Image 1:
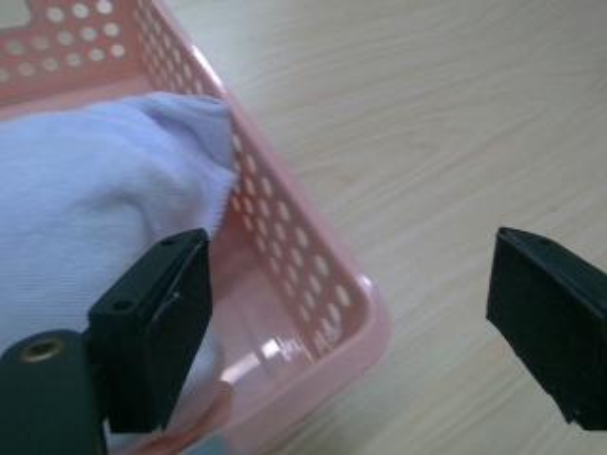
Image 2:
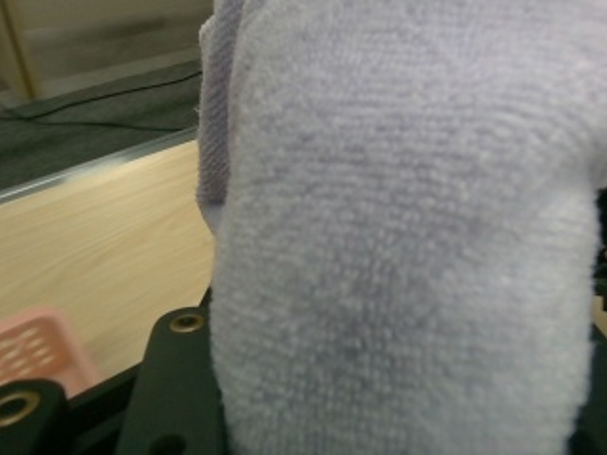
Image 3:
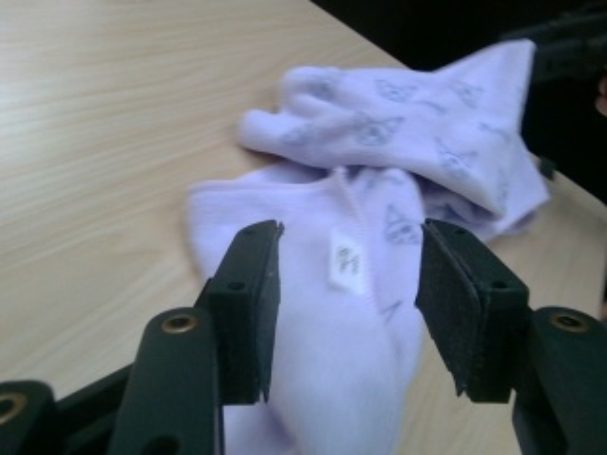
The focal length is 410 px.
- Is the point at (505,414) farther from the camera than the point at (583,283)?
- no
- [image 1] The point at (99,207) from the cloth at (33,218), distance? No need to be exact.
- I get 0.02 m.
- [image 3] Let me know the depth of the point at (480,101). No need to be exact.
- Around 0.28 m.
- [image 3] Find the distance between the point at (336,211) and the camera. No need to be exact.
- Approximately 0.23 m.
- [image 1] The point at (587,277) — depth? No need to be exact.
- The camera is 0.07 m from the point at (587,277).
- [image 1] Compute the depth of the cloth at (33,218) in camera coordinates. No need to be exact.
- It's roughly 0.14 m from the lens.
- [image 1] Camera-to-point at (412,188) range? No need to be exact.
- I'd estimate 0.29 m.
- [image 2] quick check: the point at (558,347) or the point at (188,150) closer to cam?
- Should be the point at (558,347).
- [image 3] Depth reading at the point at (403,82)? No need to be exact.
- Roughly 0.29 m from the viewpoint.
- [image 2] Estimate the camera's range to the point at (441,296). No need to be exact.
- About 0.05 m from the camera.
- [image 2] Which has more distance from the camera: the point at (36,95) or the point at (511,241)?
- The point at (36,95), it's more distant.
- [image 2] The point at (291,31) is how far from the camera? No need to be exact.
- Looks like 0.06 m.
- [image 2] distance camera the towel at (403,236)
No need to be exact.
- About 0.05 m.
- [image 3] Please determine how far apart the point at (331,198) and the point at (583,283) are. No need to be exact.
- roughly 0.25 m
